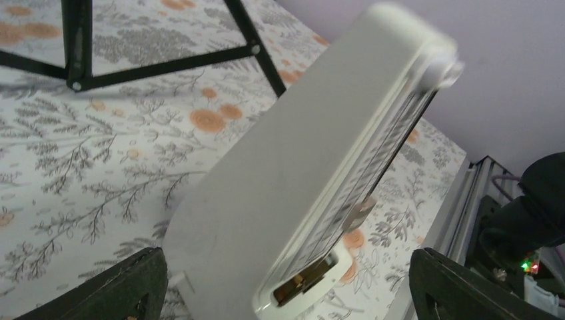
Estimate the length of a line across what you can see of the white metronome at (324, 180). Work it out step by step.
Physical span ≈ 6.8 cm
Edges: (259, 120), (364, 217)
Apparent span = √((364 − 259)² + (217 − 120)²) = 143 px
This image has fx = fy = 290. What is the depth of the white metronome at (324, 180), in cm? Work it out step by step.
Distance from the camera = focal length × physical span / apparent span = 290 × 6.8 / 143 = 13.8 cm
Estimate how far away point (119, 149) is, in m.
0.250
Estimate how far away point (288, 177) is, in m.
0.121
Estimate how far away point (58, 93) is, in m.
0.263
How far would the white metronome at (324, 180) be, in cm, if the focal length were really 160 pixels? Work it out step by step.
Distance from the camera = focal length × physical span / apparent span = 160 × 6.8 / 143 = 7.6 cm
